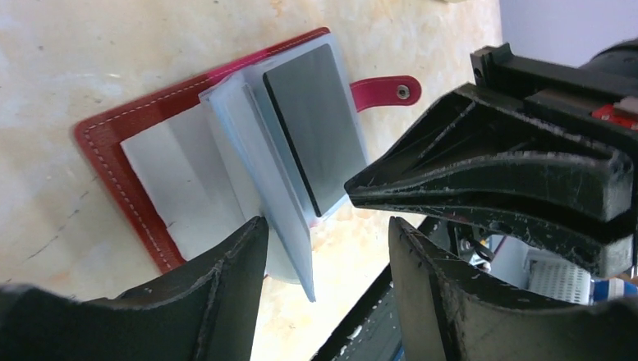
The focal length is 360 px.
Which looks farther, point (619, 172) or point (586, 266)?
point (586, 266)

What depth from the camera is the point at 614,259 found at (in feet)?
0.416

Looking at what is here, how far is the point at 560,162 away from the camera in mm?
121

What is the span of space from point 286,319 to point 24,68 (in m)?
0.168

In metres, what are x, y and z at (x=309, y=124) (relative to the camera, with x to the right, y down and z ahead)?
(-0.005, -0.031, 0.194)

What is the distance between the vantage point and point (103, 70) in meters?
0.131

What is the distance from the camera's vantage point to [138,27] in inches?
5.50

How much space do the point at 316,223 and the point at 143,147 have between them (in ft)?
0.333

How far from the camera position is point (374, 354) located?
28.1 centimetres

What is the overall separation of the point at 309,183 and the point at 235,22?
9.0 cm

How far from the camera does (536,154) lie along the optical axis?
0.423 ft

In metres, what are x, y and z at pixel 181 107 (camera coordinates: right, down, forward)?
(-0.059, -0.032, 0.153)

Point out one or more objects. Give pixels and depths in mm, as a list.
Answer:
- card holder [121, 139]: 134 mm
- dark credit card [314, 125]: 197 mm
- raised pocket leaf [281, 204]: 154 mm

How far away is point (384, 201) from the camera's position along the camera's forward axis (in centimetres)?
18.7

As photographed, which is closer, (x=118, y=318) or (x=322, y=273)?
(x=118, y=318)

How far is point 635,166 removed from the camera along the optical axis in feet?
0.358

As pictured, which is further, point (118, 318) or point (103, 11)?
point (103, 11)

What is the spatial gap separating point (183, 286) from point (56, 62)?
9.6 centimetres
